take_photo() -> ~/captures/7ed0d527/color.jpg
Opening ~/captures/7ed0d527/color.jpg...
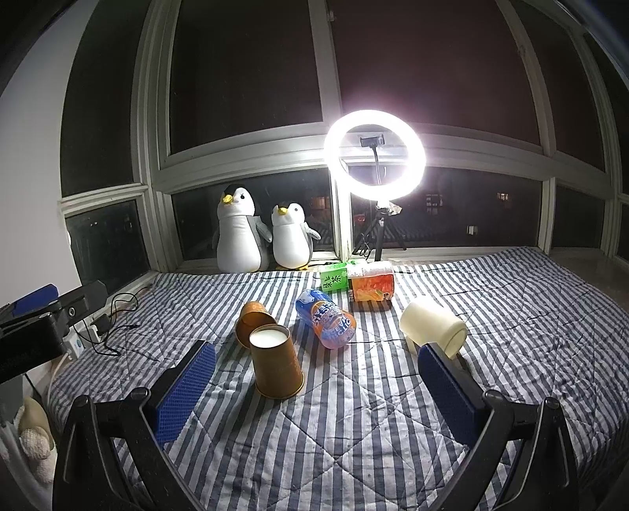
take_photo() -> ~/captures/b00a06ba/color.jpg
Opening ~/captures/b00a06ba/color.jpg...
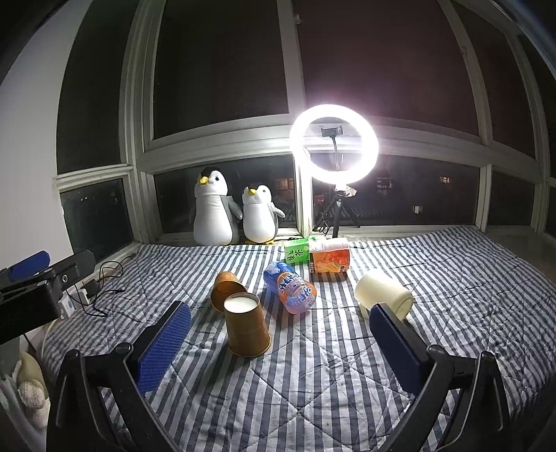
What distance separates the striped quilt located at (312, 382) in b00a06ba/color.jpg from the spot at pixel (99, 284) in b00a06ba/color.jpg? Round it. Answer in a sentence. The striped quilt located at (312, 382) in b00a06ba/color.jpg and the spot at pixel (99, 284) in b00a06ba/color.jpg sit about 68 centimetres from each other.
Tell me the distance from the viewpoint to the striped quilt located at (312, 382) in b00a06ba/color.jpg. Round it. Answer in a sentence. Relative to the camera, the striped quilt located at (312, 382) in b00a06ba/color.jpg sits at a depth of 25 centimetres.
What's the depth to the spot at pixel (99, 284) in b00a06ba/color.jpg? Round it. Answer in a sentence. The distance between the camera and the spot at pixel (99, 284) in b00a06ba/color.jpg comes out to 51 centimetres.
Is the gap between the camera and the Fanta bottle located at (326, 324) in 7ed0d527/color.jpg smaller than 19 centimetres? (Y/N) N
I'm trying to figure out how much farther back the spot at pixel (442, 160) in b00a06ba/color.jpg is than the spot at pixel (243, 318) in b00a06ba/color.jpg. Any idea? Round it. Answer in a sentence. The front-to-back separation from the spot at pixel (243, 318) in b00a06ba/color.jpg back to the spot at pixel (442, 160) in b00a06ba/color.jpg is 38 centimetres.
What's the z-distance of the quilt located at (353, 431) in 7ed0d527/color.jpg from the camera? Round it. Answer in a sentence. The quilt located at (353, 431) in 7ed0d527/color.jpg lies at roughly 24 centimetres from the camera.
